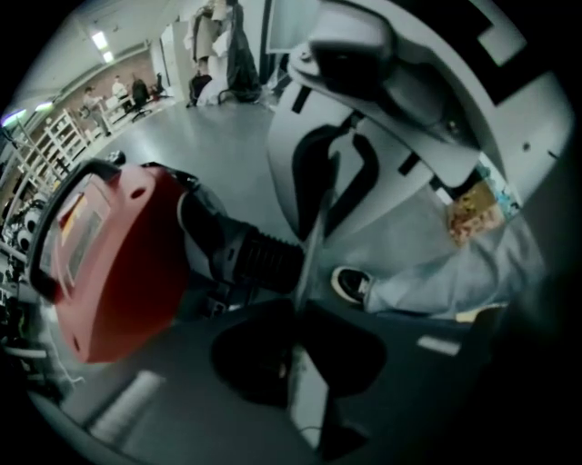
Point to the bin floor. Not in this picture.
How far does the surface at [360, 282] lie from the point of view of this shot in cm? Leave out the unit. 39.9
Do you have the grey floor in sight? True or false? True.
Tell me if the surface at [331, 218] is nearer to the camera than 7 cm. True or false? False.
